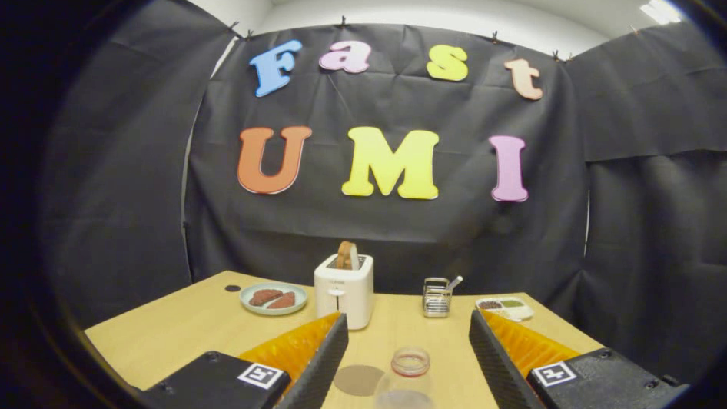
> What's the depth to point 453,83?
92.0 cm.
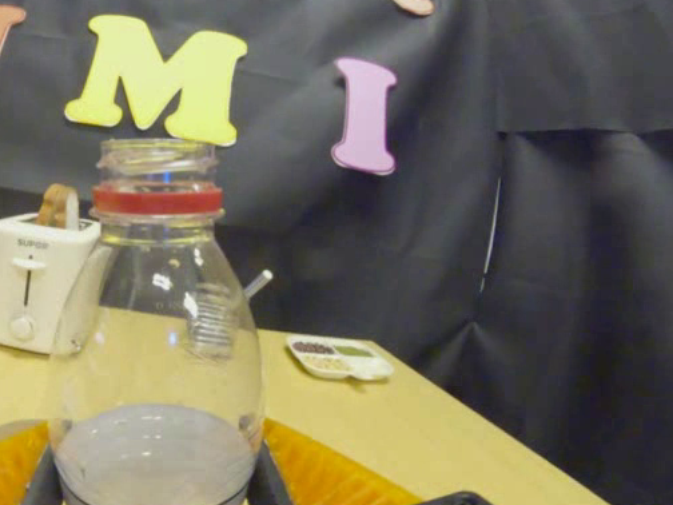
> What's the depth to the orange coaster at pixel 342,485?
10.2 cm.
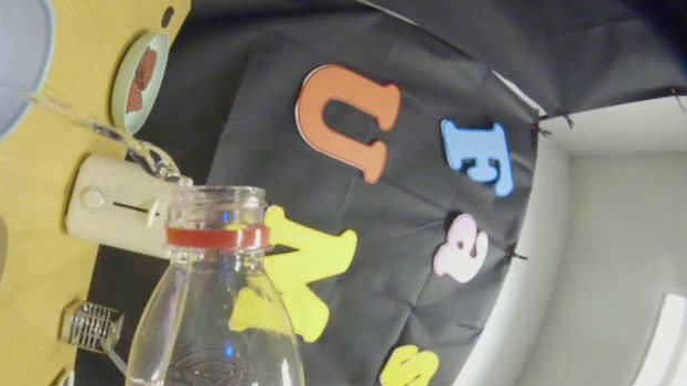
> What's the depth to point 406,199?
107.8 cm.
